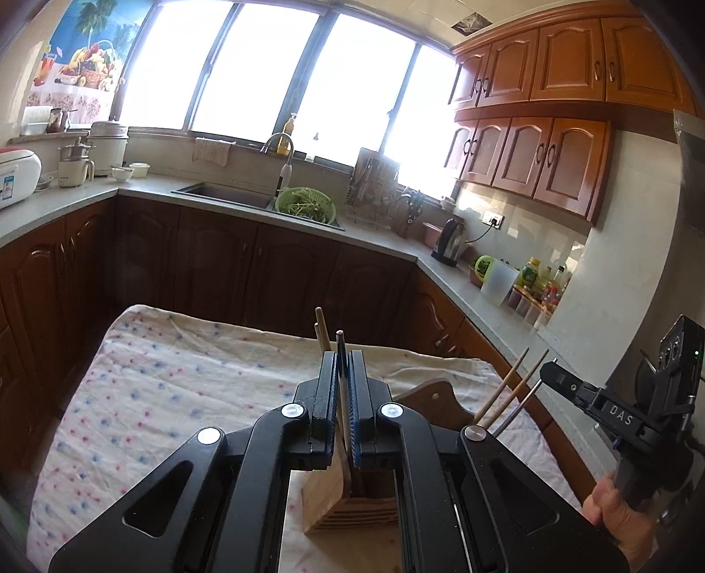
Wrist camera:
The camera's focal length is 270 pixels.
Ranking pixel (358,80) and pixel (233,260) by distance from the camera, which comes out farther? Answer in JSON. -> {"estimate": "pixel (358,80)"}
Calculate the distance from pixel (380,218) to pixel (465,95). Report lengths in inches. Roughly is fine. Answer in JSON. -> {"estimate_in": 38}
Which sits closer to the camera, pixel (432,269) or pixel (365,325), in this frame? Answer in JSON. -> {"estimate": "pixel (432,269)"}
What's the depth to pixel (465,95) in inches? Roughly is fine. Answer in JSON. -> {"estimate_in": 47}
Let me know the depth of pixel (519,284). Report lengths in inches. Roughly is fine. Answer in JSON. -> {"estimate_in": 42}
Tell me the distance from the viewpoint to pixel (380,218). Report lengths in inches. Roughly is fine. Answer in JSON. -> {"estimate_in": 60}
